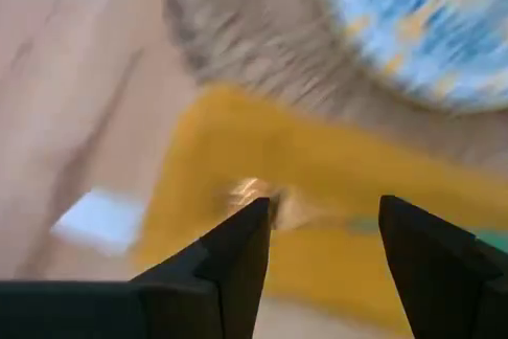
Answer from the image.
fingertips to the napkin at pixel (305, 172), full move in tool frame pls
5 millimetres left, 31 millimetres down and 107 millimetres forward
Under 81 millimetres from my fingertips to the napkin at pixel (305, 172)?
No
